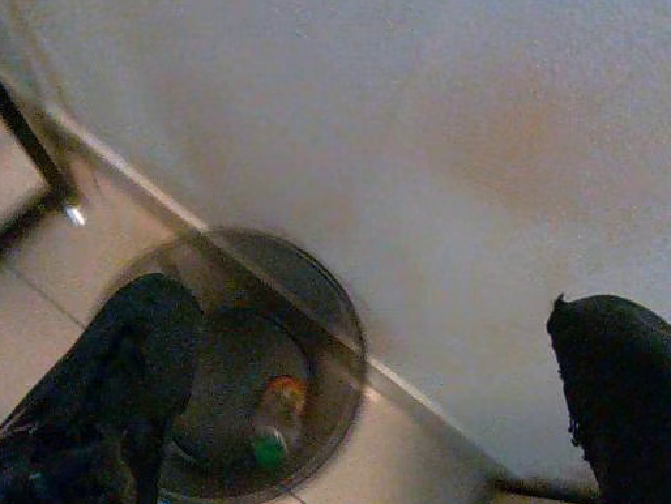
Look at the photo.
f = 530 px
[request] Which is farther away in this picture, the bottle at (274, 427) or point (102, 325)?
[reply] The bottle at (274, 427)
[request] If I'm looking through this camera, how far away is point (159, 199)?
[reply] 65.2 cm
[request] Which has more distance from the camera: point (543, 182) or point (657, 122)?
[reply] Point (543, 182)
